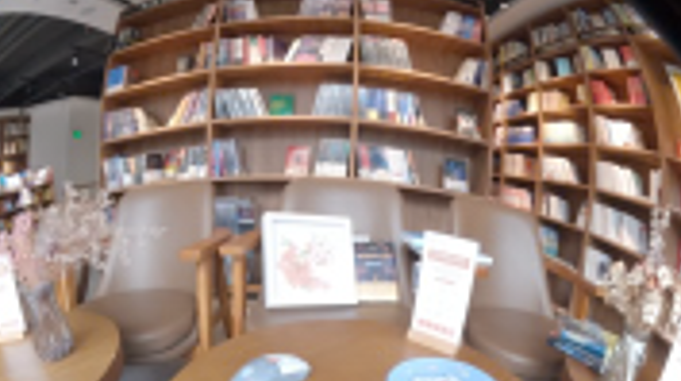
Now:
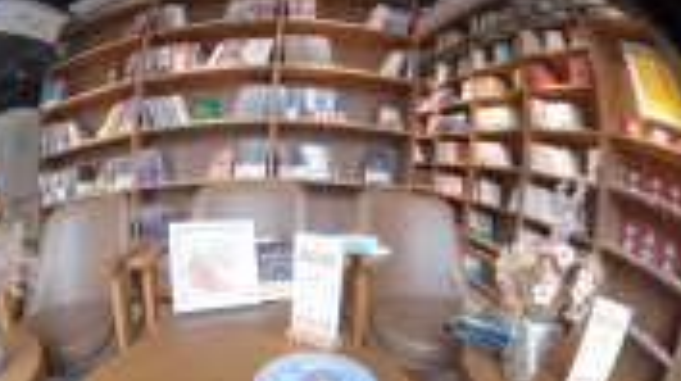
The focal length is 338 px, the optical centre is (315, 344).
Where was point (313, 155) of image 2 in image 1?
[394, 159]
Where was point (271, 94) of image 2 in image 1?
[351, 94]
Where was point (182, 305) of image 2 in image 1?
[275, 300]
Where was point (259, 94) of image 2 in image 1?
[339, 93]
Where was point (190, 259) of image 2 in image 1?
[285, 252]
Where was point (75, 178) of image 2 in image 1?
[143, 166]
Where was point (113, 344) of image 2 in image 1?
[194, 335]
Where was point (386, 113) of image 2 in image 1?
[463, 121]
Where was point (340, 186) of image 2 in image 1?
[423, 192]
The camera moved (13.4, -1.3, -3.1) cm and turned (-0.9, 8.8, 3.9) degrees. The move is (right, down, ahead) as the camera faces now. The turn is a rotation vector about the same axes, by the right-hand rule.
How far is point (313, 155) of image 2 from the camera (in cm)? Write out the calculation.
Match in image 1: (394, 159)
Lens distortion: too large to triangulate
Depth ≈ 180.2 cm
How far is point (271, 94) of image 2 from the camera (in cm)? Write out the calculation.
Match in image 1: (351, 94)
Lens distortion: too large to triangulate
Depth ≈ 155.2 cm
